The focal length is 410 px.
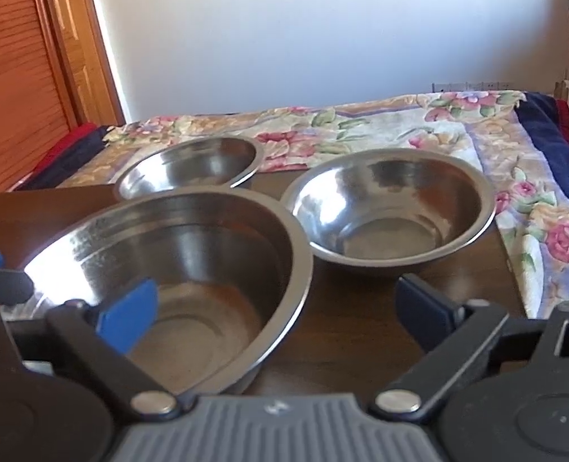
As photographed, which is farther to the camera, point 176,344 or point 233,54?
point 233,54

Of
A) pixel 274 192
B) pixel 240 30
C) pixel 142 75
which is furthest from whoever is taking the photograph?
pixel 142 75

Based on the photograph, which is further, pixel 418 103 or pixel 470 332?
pixel 418 103

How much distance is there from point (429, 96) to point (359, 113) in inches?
9.30

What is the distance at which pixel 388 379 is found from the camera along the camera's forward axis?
18.7 centimetres

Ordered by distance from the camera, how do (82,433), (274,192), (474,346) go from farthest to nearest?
(274,192)
(474,346)
(82,433)

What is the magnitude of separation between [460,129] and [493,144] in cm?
12.9

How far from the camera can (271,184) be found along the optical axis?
0.37 meters

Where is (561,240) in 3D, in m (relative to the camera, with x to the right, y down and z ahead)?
(0.478, 0.029, 0.605)

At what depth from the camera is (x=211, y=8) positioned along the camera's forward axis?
1.92 m

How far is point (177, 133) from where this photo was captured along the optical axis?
1.39m

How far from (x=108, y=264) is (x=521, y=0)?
83.17 inches

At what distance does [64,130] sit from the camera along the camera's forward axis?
1.28 metres

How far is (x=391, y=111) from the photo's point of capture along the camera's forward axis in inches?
47.95

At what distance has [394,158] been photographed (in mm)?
283

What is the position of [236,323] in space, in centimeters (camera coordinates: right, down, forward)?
(-2.6, 5.2, 22.6)

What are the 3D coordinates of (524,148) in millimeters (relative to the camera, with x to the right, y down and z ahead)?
(595, -187, 891)

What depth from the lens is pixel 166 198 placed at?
0.23m

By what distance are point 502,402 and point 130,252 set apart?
0.21 m

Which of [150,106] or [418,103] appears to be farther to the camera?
[150,106]

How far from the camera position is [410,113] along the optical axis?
117.8 cm

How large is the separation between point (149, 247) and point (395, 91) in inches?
77.52

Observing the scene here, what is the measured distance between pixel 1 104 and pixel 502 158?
54.64 inches
